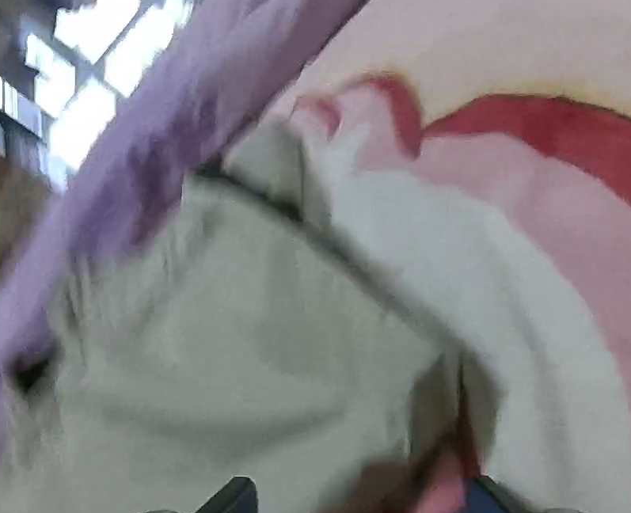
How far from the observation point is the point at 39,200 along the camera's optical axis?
7.769 feet

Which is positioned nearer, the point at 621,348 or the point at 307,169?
the point at 621,348

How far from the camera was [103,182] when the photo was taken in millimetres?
621

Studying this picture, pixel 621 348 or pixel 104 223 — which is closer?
pixel 621 348

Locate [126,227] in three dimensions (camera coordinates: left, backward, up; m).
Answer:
(0.195, -0.592, 0.034)

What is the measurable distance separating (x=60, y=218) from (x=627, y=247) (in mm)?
791

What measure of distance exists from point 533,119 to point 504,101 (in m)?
0.027

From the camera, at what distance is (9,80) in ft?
10.052

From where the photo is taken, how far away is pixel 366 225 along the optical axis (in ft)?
0.885

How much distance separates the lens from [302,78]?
1.695ft

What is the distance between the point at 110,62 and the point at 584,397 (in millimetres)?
3942

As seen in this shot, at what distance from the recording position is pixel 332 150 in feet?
1.173

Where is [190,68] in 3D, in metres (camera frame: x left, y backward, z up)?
(0.137, -0.615, 0.207)

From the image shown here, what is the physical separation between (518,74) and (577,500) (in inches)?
7.65

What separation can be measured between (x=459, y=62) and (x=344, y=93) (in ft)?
0.388

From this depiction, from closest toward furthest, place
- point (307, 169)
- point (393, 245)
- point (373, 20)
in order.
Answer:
1. point (393, 245)
2. point (307, 169)
3. point (373, 20)

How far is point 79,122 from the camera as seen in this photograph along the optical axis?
3620 millimetres

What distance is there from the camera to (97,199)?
0.615 metres

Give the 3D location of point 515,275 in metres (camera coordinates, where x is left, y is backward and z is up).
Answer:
(-0.062, -0.178, -0.005)

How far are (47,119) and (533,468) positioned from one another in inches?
152.88

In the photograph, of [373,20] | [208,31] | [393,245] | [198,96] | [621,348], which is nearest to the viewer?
[621,348]

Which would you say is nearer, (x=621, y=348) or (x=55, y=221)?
(x=621, y=348)

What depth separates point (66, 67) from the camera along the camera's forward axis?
132.26 inches
